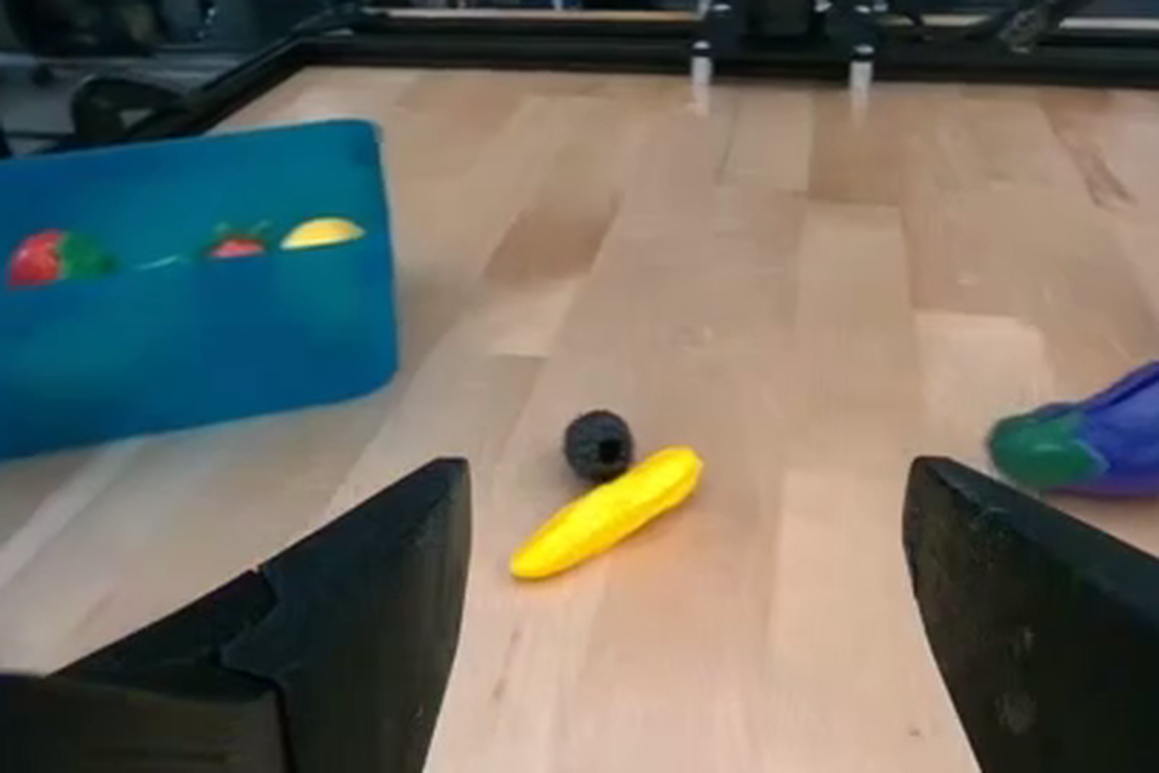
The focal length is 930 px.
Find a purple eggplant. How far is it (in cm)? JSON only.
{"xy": [1137, 440], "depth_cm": 26.3}
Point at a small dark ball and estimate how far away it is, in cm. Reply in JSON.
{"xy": [598, 437], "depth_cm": 28.4}
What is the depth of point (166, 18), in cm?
351.2
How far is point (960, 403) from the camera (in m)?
0.322
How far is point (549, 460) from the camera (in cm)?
30.6
